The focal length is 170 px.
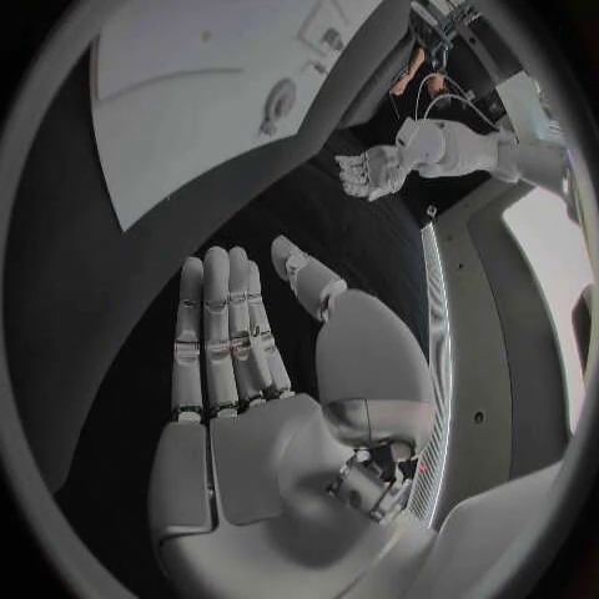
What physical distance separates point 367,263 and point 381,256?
0.263m

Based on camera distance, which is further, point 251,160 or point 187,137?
point 251,160

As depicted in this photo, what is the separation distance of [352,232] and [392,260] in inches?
21.76

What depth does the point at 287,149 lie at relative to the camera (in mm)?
365

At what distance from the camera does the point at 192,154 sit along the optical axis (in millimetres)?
142

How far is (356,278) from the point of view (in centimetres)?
108.2

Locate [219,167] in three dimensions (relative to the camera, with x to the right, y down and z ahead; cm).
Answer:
(-11.2, -15.4, 20.4)

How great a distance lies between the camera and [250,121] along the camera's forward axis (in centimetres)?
18.2

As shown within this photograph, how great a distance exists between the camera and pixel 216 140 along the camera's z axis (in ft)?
0.521

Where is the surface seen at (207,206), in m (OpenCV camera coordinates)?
(-0.147, -0.124, 0.244)

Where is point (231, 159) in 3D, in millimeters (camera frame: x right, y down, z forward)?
(-99, -174, 215)

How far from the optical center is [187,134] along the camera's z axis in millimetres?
115

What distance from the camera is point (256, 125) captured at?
0.200 metres

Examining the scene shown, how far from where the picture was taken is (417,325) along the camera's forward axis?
4.510 feet

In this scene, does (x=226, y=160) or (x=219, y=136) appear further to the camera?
(x=226, y=160)

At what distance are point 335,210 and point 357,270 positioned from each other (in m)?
0.378

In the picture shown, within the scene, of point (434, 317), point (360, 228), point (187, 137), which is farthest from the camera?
point (434, 317)

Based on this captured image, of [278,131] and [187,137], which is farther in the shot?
[278,131]

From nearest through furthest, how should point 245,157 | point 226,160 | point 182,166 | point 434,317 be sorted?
point 182,166, point 226,160, point 245,157, point 434,317

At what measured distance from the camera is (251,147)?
0.238 m

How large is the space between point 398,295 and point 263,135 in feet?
4.849

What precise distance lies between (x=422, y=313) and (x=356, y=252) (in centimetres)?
106.8

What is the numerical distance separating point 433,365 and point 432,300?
732 mm
